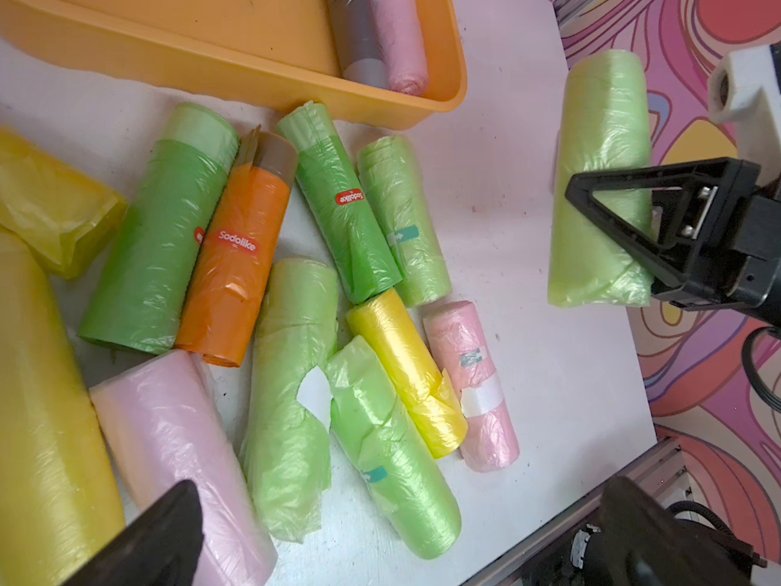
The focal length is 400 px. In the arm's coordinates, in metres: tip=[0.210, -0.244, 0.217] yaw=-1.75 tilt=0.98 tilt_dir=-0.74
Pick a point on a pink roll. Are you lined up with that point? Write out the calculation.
Pink roll: pixel (155, 405)
Going straight down, the gripper lands at: (209, 454)
Error right in the image ≈ -0.029 m
Error up in the image ≈ 0.022 m
Image right, in the arm's axes = (cos(yaw), sin(yaw)) = (cos(-1.75), sin(-1.75)) = (-0.178, -0.984)
Image up, in the arm's axes = (-sin(yaw), cos(yaw)) = (0.984, -0.178)
Move = error right × image right + error up × image up = -0.029 × (-0.178, -0.984) + 0.022 × (0.984, -0.178) = (0.027, 0.025) m
Target = tip + move = (0.210, -0.244) + (0.027, 0.025) = (0.237, -0.219) m
Length of the move = √(0.027² + 0.025²) = 0.037 m
Lined up (within 0.02 m)? 0.037 ≥ 0.02, so no
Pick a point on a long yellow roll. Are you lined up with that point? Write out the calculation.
Long yellow roll: pixel (380, 322)
Going straight down, the gripper lands at: (209, 454)
Error right in the image ≈ 0.111 m
Error up in the image ≈ 0.080 m
Image right, in the arm's axes = (cos(yaw), sin(yaw)) = (cos(-1.75), sin(-1.75)) = (-0.178, -0.984)
Image up, in the arm's axes = (-sin(yaw), cos(yaw)) = (0.984, -0.178)
Move = error right × image right + error up × image up = 0.111 × (-0.178, -0.984) + 0.080 × (0.984, -0.178) = (0.059, -0.123) m
Target = tip + move = (0.210, -0.244) + (0.059, -0.123) = (0.269, -0.367) m
Length of the move = √(0.059² + (-0.123)²) = 0.136 m
Lined up (within 0.02 m)? 0.136 ≥ 0.02, so no
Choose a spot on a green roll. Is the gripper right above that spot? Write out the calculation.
Green roll: pixel (372, 427)
Going straight down, the gripper lands at: (209, 454)
Error right in the image ≈ 0.103 m
Error up in the image ≈ 0.010 m
Image right, in the arm's axes = (cos(yaw), sin(yaw)) = (cos(-1.75), sin(-1.75)) = (-0.178, -0.984)
Image up, in the arm's axes = (-sin(yaw), cos(yaw)) = (0.984, -0.178)
Move = error right × image right + error up × image up = 0.103 × (-0.178, -0.984) + 0.010 × (0.984, -0.178) = (-0.008, -0.103) m
Target = tip + move = (0.210, -0.244) + (-0.008, -0.103) = (0.202, -0.347) m
Length of the move = √((-0.008)² + (-0.103)²) = 0.103 m
Lined up (within 0.02 m)? 0.103 ≥ 0.02, so no
